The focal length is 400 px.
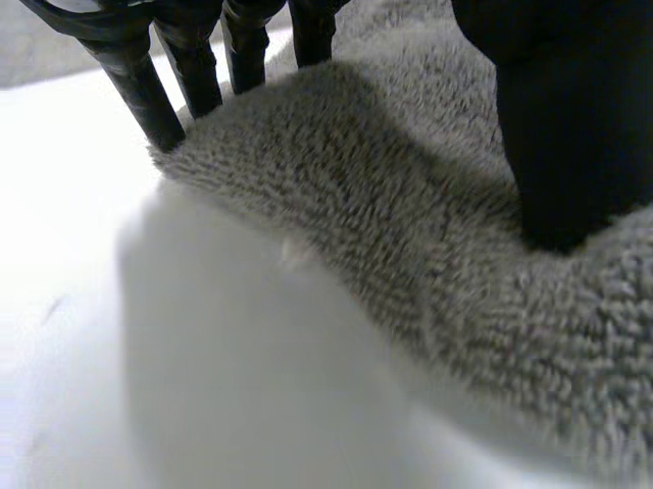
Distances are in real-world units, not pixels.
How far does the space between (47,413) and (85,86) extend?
467 mm

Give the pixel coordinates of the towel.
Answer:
(389, 224)

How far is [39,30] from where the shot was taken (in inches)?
18.84

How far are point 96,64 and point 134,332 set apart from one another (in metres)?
0.538

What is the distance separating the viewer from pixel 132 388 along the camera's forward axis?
0.325 feet

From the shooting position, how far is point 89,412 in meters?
0.095

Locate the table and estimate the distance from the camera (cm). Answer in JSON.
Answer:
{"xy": [154, 356], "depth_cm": 10.5}

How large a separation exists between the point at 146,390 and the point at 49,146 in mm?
219

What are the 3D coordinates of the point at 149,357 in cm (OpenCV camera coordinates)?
(-4.7, 2.9, 10.5)

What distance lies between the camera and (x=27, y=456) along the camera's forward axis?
86 mm

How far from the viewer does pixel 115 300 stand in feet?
0.399

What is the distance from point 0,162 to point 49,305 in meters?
0.174

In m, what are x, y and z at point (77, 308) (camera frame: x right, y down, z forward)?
(-0.077, 0.019, 0.122)

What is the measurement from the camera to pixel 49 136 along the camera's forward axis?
0.267 m

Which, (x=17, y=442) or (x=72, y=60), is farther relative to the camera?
(x=72, y=60)

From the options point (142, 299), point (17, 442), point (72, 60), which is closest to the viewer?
point (17, 442)

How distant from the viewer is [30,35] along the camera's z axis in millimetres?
477

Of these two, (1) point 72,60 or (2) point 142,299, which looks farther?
(1) point 72,60

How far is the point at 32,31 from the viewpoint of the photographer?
0.476 m
